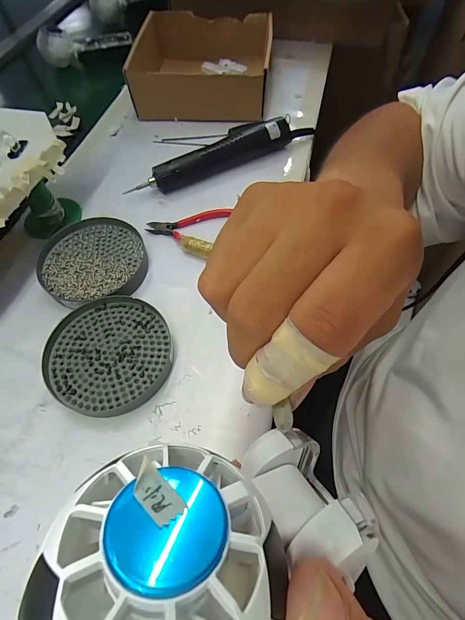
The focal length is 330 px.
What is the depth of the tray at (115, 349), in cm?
31.0
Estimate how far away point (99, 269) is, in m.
0.356
